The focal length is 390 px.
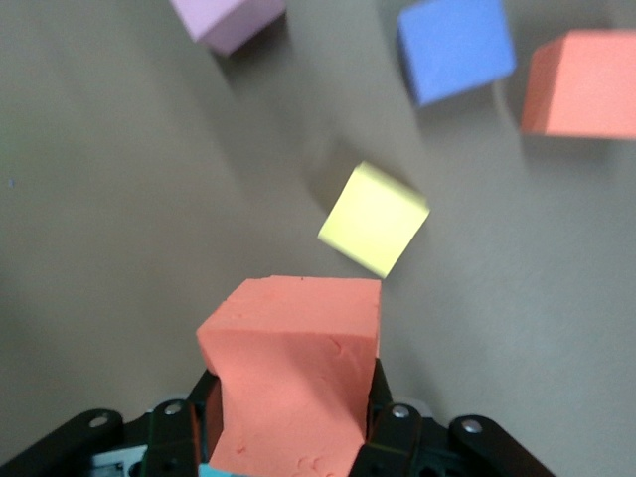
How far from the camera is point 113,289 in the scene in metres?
0.43

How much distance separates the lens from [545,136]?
1.007 feet

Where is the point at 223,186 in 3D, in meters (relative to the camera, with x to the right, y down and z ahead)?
(-0.094, -0.054, 0.369)

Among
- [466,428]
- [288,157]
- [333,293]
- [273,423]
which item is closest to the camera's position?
[466,428]

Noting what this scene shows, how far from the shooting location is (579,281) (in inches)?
13.13

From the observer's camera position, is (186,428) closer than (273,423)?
Yes

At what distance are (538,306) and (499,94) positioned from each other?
0.618 feet

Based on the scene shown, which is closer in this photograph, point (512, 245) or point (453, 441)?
point (453, 441)

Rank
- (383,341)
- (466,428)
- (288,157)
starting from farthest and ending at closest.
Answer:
(383,341) > (288,157) > (466,428)

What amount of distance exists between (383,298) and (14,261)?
1.384ft

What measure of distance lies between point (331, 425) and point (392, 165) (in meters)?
0.25

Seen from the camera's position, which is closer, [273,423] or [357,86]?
[273,423]

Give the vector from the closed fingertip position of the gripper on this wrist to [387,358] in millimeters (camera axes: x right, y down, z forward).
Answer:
(77, 54, 225)

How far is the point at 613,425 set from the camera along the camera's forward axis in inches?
14.39

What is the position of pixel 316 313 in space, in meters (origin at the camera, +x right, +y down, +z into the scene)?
(-0.002, 0.026, 0.141)

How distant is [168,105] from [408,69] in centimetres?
22.0

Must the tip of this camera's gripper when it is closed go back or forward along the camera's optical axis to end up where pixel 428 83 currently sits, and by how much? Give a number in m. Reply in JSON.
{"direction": "forward", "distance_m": 0.095}

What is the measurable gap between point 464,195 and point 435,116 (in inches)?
2.79

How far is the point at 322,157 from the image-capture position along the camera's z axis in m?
0.34

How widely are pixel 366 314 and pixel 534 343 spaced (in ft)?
0.95

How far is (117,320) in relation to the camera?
437 mm

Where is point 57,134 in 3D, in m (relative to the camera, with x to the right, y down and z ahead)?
(-0.267, -0.109, 0.385)

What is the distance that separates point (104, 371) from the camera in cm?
46.3

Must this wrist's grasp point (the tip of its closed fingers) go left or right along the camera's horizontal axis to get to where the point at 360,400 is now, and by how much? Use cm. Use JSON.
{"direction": "right", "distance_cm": 2.3}

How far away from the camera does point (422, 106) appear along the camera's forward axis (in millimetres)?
317

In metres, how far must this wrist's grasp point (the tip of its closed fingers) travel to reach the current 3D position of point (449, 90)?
0.21

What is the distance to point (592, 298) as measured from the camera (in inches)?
13.21
